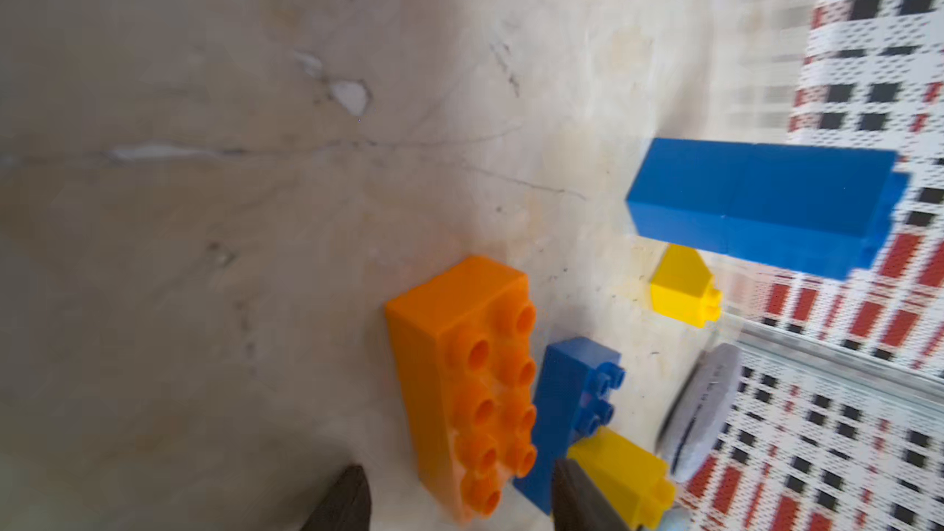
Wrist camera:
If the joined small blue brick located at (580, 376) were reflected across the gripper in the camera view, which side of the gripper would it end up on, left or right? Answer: left
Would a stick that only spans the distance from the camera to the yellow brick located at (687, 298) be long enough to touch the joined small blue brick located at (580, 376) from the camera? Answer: yes
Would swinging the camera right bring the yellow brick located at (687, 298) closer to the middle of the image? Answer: yes
